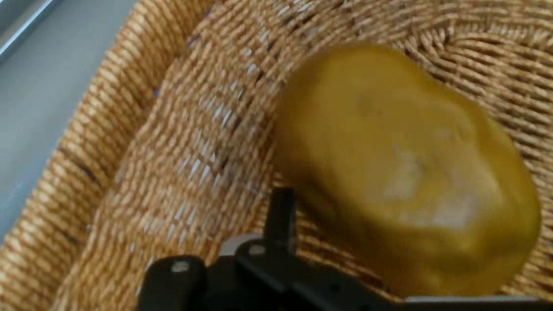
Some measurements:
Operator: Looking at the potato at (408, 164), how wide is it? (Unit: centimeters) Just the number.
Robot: 6.0
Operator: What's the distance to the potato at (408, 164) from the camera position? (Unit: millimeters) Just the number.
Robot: 172
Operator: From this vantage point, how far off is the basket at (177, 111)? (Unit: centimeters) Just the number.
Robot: 19.5
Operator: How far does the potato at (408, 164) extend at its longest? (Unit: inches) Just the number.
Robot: 3.6
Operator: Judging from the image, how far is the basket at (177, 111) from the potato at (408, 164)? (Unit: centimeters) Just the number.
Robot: 7.7
